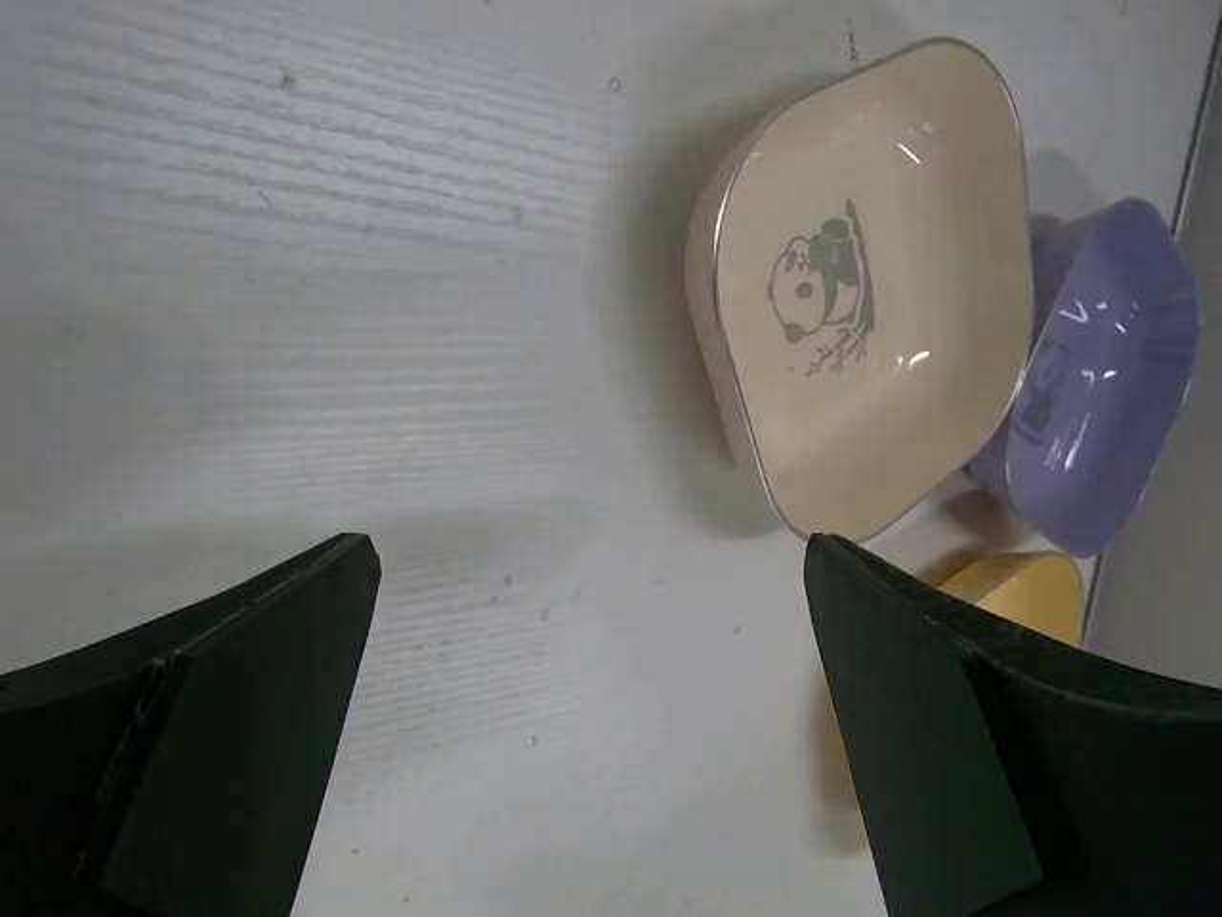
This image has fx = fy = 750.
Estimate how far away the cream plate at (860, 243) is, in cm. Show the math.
True size: about 13.9 cm
Edge pixels: (817, 92), (933, 484)
Size in the image = sqrt((933 - 817)^2 + (484 - 92)^2) = 409 px
Distance = focal length * true size / size in the image = 750 * 13.9 / 409 = 25.5 cm
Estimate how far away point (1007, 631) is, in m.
0.092
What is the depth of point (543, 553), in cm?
22.3
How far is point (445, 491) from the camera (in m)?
0.202
